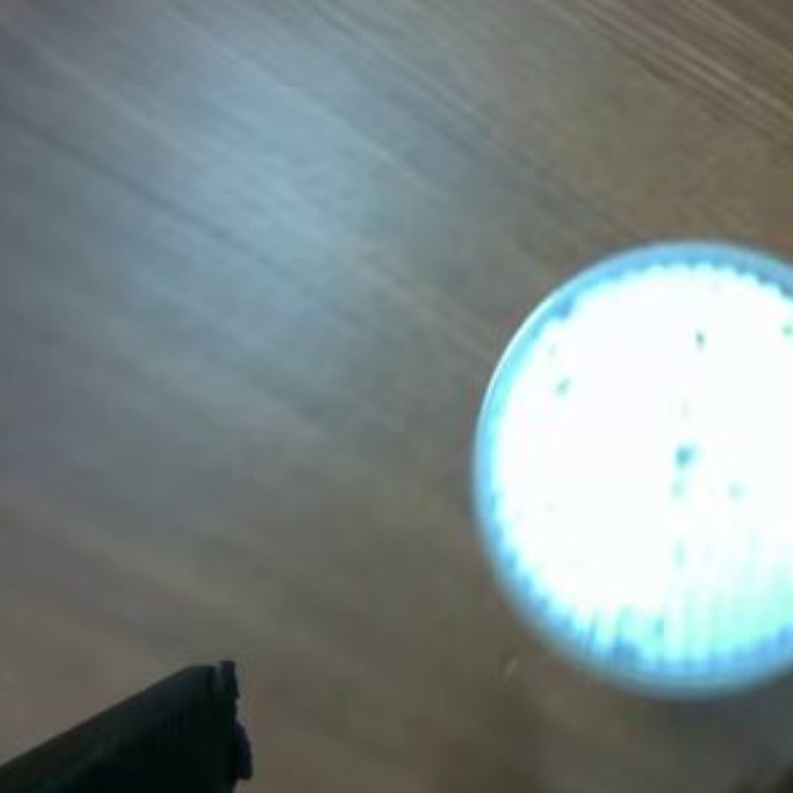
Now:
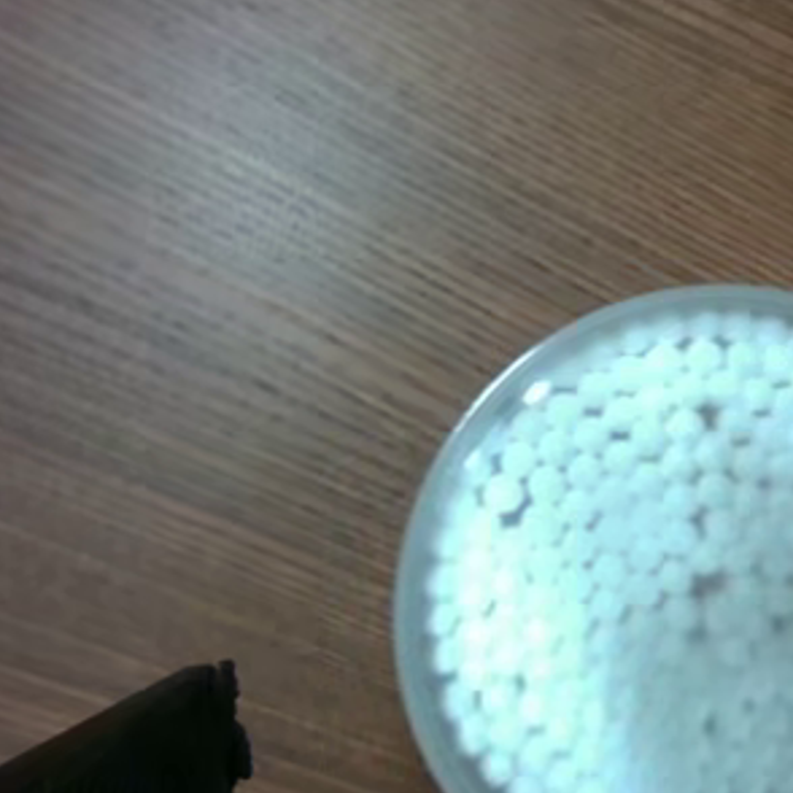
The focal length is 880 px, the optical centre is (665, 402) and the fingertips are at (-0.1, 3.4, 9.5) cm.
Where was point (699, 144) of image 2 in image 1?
[709, 175]
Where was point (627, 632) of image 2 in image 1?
[629, 482]
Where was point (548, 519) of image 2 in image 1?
[584, 394]
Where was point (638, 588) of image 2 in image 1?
[641, 449]
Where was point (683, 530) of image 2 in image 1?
[675, 416]
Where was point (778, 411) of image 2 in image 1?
[748, 342]
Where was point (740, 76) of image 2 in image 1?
[746, 128]
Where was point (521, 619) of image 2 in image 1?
[558, 462]
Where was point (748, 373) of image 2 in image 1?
[730, 310]
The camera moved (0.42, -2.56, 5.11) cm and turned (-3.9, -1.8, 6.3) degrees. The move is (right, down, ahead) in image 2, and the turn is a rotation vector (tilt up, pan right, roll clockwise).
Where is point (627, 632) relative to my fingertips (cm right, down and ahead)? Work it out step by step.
Match in image 1: (629, 482)
Lens distortion: small
Corrected for the turn = (629, 482) rotated by (3.9, 1.8, -6.3) degrees = (662, 424)
Shift in y = 424 - 632 = -208 px
Pixels from centre = 424 - 402 = 22 px
Depth = (focal length · move down - pixels from centre · move ahead) / shift = (880 · (-2.56) - 22 · 5.11) / (-208) = (-2252.8 - 112.42) / (-208) = -2365.22 / (-208) = 11.4 cm
Right of the camera = (x - centre x) · depth / focal length = (627 - 665) · 11.4 / 880 = -0.5 cm
Down from the camera = (y - centre y) · depth / focal length = (632 - 402) · 11.4 / 880 = 3.0 cm
Offset = (right, down, depth) - fingertips = (-0.5, 3.0, 11.4) - (-0.1, 3.4, 9.5) = (-0.4, -0.4, 1.9) cm
Between the fingers? no
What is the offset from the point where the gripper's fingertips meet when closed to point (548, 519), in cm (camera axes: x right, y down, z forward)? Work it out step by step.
Match in image 1: (584, 394)
Lens distortion: small
Corrected for the turn = (584, 394) rotated by (3.9, 1.8, -6.3) degrees = (608, 342)
Shift in y = 342 - 519 = -177 px
Pixels from centre = 342 - 402 = -60 px
Depth = (focal length · move down - pixels from centre · move ahead) / shift = (880 · (-2.56) - (-60) · 5.11) / (-177) = (-2252.8 - (-306.6)) / (-177) = -1946.2 / (-177) = 11.0 cm
Right of the camera = (x - centre x) · depth / focal length = (548 - 665) · 11.0 / 880 = -1.5 cm
Down from the camera = (y - centre y) · depth / focal length = (519 - 402) · 11.0 / 880 = 1.5 cm
Offset = (right, down, depth) - fingertips = (-1.5, 1.5, 11.0) - (-0.1, 3.4, 9.5) = (-1.4, -1.9, 1.5) cm
Between the fingers? no
